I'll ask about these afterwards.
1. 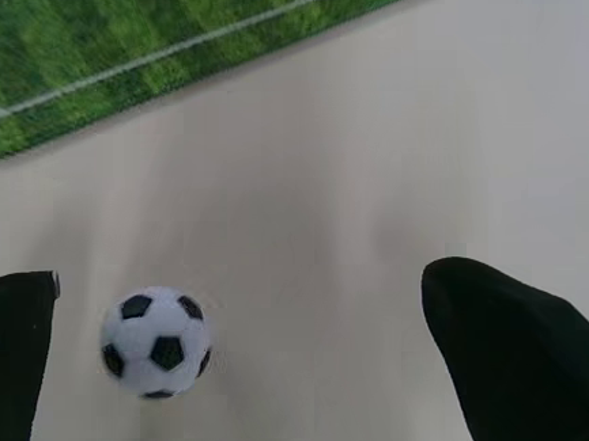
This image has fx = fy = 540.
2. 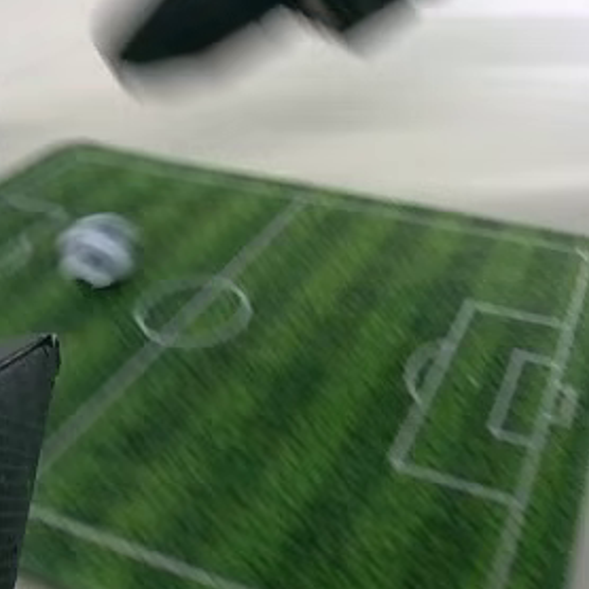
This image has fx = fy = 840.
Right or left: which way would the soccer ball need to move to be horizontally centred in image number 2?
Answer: Right.
